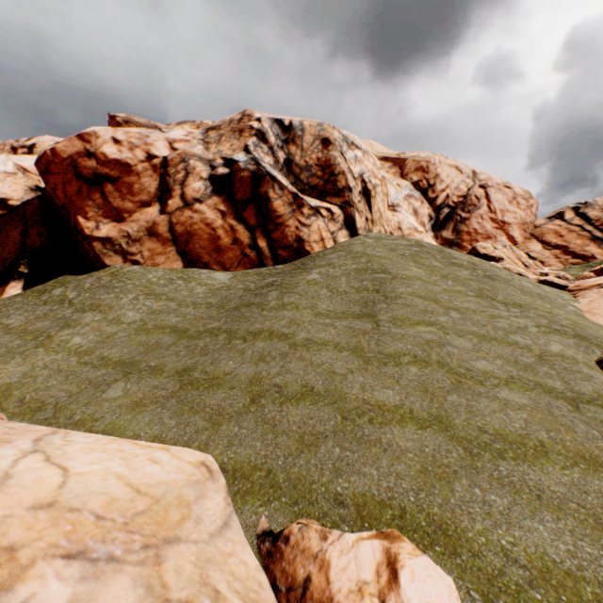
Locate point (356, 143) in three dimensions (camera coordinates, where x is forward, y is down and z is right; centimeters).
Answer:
(3133, -1640, 573)

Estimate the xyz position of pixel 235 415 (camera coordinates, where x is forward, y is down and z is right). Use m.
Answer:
(9.10, 3.46, -2.01)

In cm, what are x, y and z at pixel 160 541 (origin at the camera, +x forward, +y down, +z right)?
(497, 395, -232)

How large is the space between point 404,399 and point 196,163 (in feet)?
77.2

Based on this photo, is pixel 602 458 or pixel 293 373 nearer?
pixel 602 458

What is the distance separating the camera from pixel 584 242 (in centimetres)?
4522

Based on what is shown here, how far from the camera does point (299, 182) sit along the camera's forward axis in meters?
28.0

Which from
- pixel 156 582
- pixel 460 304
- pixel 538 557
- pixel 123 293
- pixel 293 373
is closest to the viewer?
pixel 156 582

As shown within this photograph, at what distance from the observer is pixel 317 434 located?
798 cm

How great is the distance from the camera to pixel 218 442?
8.27 m

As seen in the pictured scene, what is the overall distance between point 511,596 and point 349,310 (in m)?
11.6

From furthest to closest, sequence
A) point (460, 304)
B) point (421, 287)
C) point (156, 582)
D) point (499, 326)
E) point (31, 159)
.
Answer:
point (31, 159), point (421, 287), point (460, 304), point (499, 326), point (156, 582)

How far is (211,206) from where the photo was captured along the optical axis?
2397 centimetres

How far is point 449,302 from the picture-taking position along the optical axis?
16234mm

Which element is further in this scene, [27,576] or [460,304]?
[460,304]

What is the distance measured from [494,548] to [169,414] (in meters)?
8.72

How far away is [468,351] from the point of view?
38.1ft

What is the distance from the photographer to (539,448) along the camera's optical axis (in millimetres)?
7234

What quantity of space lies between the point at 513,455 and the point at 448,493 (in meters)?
2.12

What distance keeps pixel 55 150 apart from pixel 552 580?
3287 cm

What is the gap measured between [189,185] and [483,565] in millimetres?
26165

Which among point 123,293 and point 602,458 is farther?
point 123,293

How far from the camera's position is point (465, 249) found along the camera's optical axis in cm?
4884
